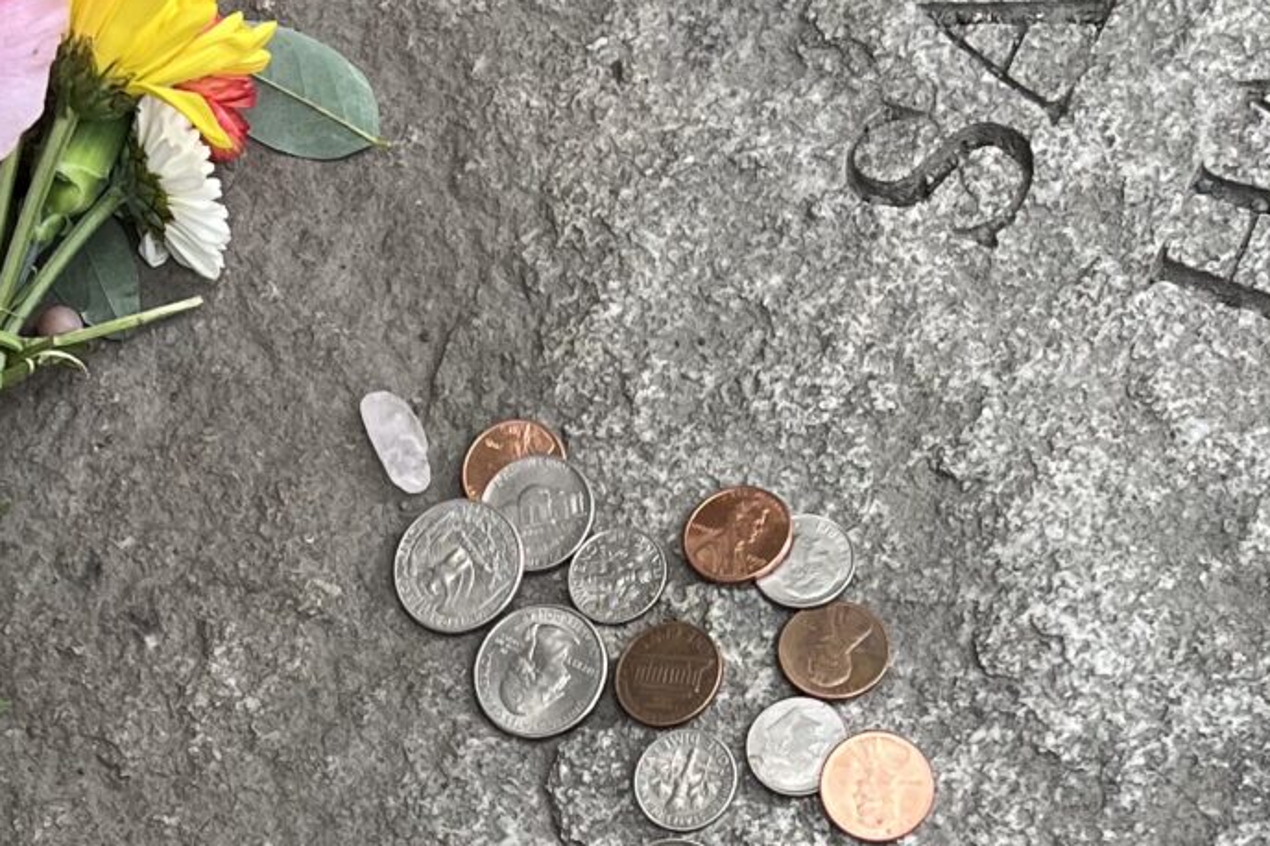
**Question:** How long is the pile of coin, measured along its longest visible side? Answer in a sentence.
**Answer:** Taking its longest dimension, the pile of coin measures about 121mm.

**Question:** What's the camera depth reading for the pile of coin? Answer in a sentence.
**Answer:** The pile of coin has a depth from the camera of 770mm.

